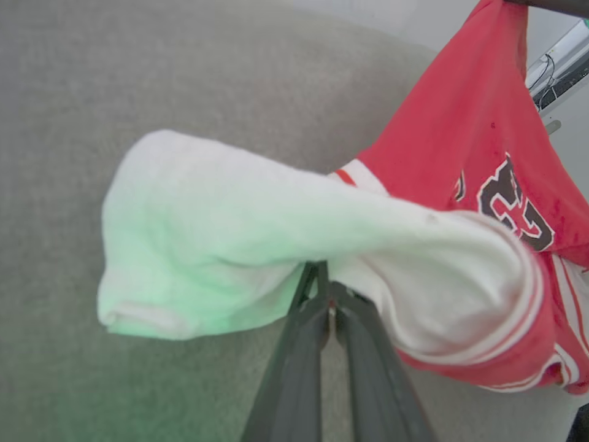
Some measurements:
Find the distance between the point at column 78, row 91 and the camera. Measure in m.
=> 0.162 m
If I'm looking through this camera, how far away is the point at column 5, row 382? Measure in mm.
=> 105 mm
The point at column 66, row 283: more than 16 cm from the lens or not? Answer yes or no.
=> no
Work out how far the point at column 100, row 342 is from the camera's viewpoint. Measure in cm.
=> 11.7 cm
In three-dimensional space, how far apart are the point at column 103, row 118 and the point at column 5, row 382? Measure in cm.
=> 11.6 cm
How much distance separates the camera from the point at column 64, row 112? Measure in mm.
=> 154 mm
